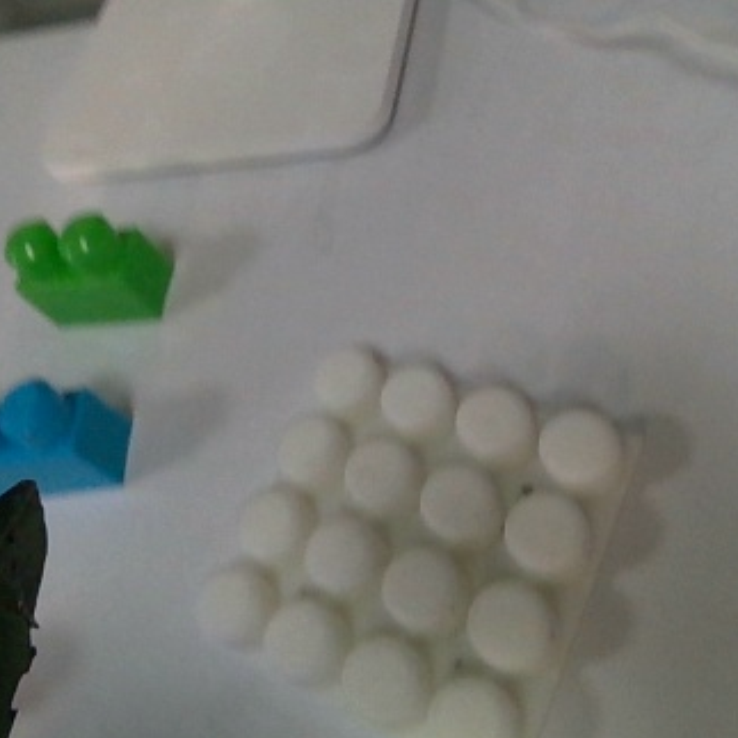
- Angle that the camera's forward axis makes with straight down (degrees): 35
